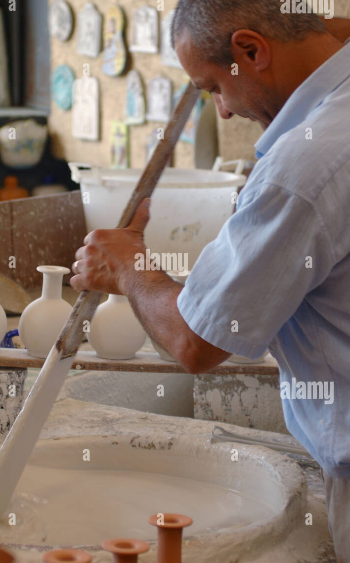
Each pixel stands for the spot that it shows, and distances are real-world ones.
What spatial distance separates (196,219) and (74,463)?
276cm

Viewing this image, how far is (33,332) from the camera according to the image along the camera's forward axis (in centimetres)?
272

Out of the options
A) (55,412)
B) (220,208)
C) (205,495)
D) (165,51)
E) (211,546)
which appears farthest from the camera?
(165,51)

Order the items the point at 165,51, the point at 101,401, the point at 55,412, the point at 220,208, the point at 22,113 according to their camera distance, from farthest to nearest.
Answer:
the point at 22,113, the point at 165,51, the point at 220,208, the point at 101,401, the point at 55,412

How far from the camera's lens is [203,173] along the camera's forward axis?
220 inches

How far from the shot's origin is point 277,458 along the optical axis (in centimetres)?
252

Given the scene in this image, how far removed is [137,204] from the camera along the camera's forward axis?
83.2 inches

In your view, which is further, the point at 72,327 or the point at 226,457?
the point at 226,457

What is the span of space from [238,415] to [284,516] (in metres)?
1.03

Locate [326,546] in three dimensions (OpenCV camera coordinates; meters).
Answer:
(0.42, 0.74, 2.15)

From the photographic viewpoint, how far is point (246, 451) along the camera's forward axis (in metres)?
2.57

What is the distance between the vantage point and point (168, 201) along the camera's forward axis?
502cm

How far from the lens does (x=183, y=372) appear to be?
2.75m

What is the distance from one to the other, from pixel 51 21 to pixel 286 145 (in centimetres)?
745

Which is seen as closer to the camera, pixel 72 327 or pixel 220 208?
pixel 72 327

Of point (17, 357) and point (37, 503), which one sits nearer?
point (37, 503)

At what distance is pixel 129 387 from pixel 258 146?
2403 mm

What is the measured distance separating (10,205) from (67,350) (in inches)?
123

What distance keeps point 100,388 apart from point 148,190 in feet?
5.90

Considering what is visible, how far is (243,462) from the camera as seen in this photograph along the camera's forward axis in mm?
2544

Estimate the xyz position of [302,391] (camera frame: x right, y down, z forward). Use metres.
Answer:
(0.26, 0.22, 1.59)

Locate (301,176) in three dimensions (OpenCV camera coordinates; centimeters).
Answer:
(22, -19, 137)

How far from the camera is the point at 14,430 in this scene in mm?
1955
